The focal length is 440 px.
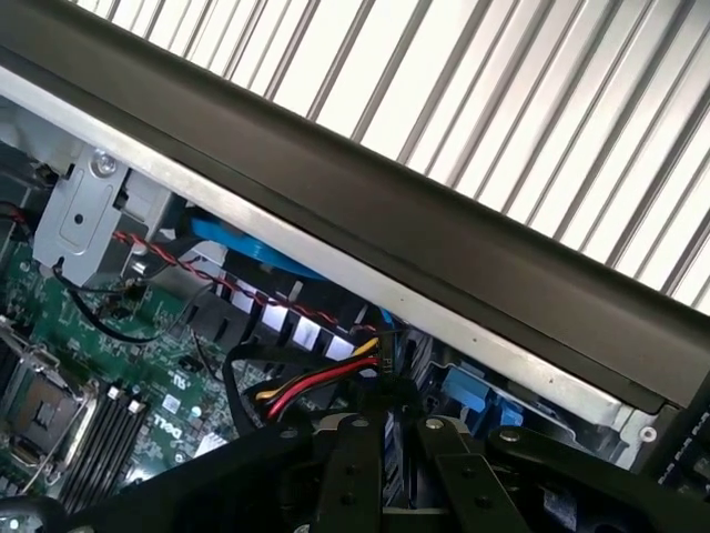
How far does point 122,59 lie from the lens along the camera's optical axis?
17.4cm

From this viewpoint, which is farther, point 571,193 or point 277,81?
point 277,81

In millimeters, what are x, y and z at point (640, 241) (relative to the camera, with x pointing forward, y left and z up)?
(298, -197, 20)

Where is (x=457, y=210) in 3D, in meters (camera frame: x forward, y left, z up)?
(0.152, -0.036, 0.021)

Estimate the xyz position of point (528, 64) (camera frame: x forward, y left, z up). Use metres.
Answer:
(0.312, -0.125, 0.149)

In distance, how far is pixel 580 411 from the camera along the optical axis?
5.68 inches

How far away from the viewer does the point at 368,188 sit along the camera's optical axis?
15.5cm

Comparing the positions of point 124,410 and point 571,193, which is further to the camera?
point 124,410

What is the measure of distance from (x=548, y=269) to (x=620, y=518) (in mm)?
84

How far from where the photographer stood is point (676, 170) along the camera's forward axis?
0.294m

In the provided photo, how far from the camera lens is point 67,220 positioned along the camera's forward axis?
262 mm

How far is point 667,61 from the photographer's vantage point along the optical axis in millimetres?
295

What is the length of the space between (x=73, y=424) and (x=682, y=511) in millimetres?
415

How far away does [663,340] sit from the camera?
0.139m

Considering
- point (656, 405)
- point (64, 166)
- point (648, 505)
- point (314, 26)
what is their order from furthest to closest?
point (314, 26) → point (64, 166) → point (656, 405) → point (648, 505)

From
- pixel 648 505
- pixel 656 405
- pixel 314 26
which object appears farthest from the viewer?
pixel 314 26

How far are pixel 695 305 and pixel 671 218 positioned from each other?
61 millimetres

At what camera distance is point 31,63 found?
7.21 inches

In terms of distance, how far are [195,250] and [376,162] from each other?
0.448 feet

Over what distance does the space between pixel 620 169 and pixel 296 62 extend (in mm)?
252

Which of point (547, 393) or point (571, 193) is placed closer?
point (547, 393)

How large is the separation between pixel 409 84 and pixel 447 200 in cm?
20.9

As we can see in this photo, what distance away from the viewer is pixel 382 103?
331 millimetres
